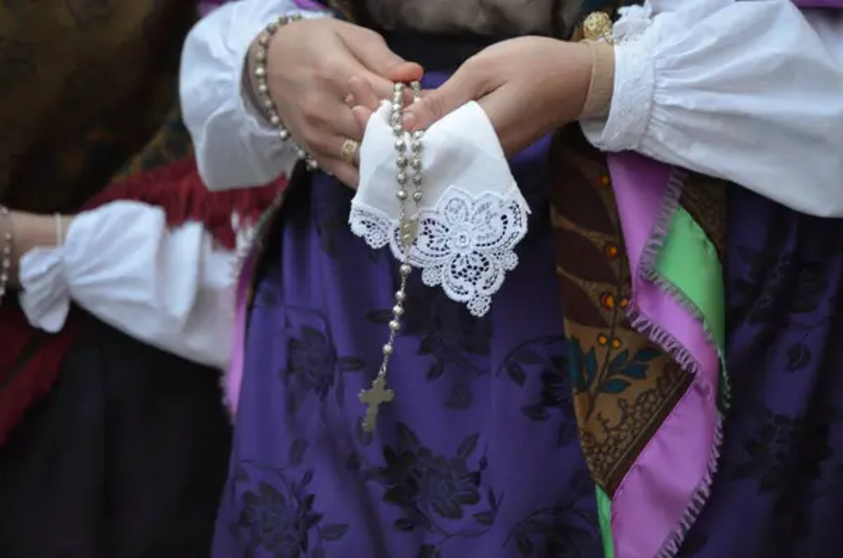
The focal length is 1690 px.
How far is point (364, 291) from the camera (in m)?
1.26
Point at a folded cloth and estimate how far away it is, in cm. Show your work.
Location: (447, 205)
Endpoints: (380, 107), (498, 290)
Size in the image = √((498 − 380)² + (290 − 107)²) = 218 px
True size ≈ 14.4 cm
Distance = focal length × true size / size in the image = 1690 × 14.4 / 218 = 111.6 cm
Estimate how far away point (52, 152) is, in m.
1.49
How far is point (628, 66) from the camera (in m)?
1.15
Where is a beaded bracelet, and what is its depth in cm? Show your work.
Location: (266, 87)
Endpoints: (264, 28), (308, 169)
Size in the image = √((308 − 264)² + (169 − 28)²) = 148 px
True size ≈ 11.2 cm
Distance = focal length × true size / size in the image = 1690 × 11.2 / 148 = 127.9 cm
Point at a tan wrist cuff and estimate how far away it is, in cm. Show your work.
Location: (600, 80)
Endpoints: (596, 117), (603, 42)
Size in the image = √((603 − 596)² + (117 − 42)²) = 75 px
True size ≈ 5.1 cm
Distance = focal length × true size / size in the image = 1690 × 5.1 / 75 = 114.9 cm
